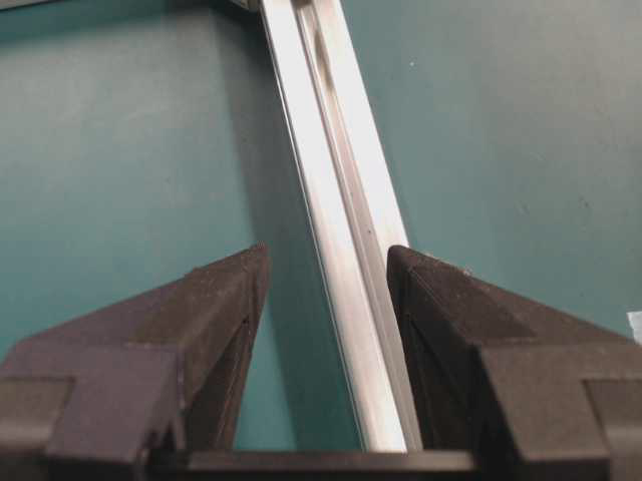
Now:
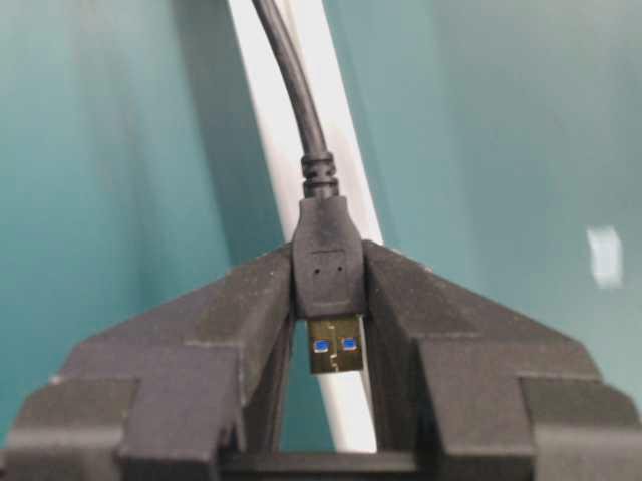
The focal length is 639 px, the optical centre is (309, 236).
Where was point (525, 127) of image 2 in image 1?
[555, 206]
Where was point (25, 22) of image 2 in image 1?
[95, 109]
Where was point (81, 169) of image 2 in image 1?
[136, 237]
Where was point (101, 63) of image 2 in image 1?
[161, 145]
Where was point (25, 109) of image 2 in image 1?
[88, 183]
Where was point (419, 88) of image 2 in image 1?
[453, 170]
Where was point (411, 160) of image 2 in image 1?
[448, 234]
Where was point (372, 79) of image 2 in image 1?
[409, 162]
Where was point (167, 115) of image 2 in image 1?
[218, 190]
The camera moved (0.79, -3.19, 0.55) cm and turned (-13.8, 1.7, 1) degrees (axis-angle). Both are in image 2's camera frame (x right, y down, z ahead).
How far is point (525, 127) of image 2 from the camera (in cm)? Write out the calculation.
Match in image 1: (555, 206)
Lens distortion: small
Without the rotation = (555, 206) rotated by (13.8, -1.7, -1) degrees = (541, 44)
Shift in y = 44 - 127 = -83 px
Pixels from centre = 44 - 236 = -192 px
Depth = (focal length · move down - pixels from centre · move ahead) / shift = (639 · (-3.19) - (-192) · 0.55) / (-83) = (-2038.41 - (-105.6)) / (-83) = -1932.81 / (-83) = 23.3 cm
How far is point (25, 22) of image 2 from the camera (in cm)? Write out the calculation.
Match in image 1: (95, 109)
Lens distortion: small
Without the rotation = (95, 109) rotated by (13.8, -1.7, -1) degrees = (51, -61)
Shift in y = -61 - 22 = -83 px
Pixels from centre = -61 - 236 = -297 px
Depth = (focal length · move down - pixels from centre · move ahead) / shift = (639 · (-3.19) - (-297) · 0.55) / (-83) = (-2038.41 - (-163.35)) / (-83) = -1875.06 / (-83) = 22.6 cm
